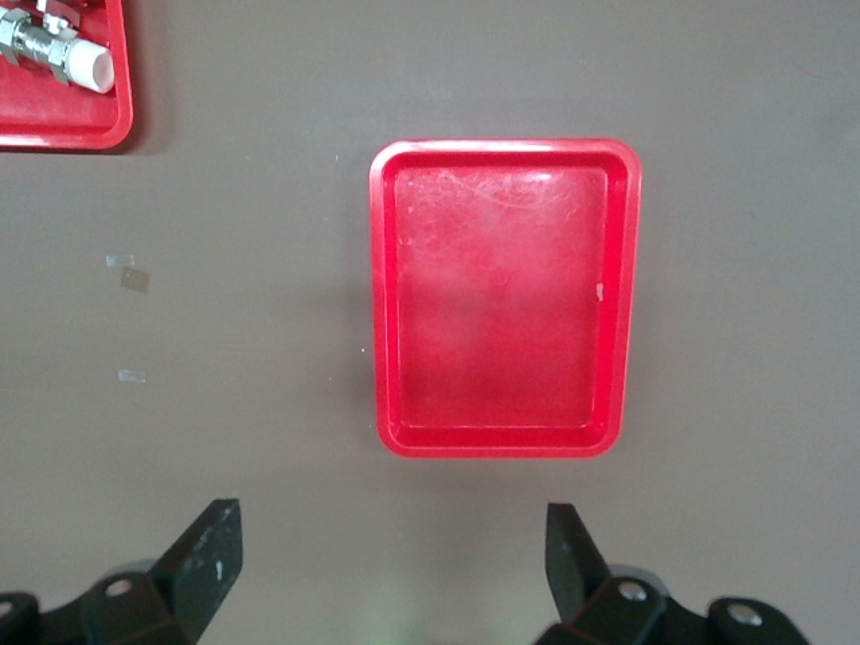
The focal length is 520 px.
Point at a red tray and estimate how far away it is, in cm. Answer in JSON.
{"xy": [503, 241], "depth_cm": 54.5}
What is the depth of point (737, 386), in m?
0.576
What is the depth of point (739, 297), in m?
0.553
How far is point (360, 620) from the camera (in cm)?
66.1
